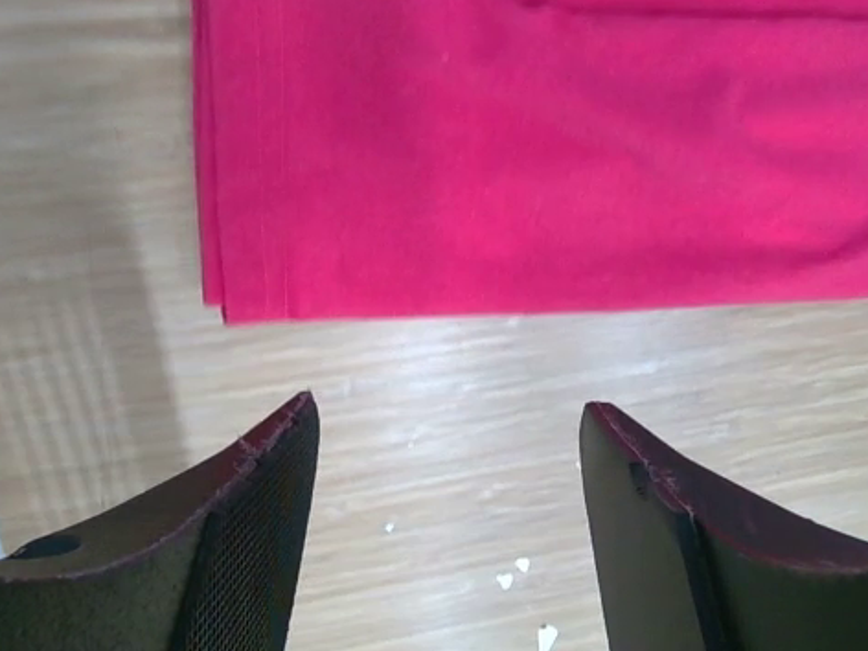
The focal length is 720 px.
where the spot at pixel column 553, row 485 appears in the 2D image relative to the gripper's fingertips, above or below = below
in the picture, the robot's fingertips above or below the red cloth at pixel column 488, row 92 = below
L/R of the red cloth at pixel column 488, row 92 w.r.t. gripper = right
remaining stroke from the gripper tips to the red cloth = 128 mm
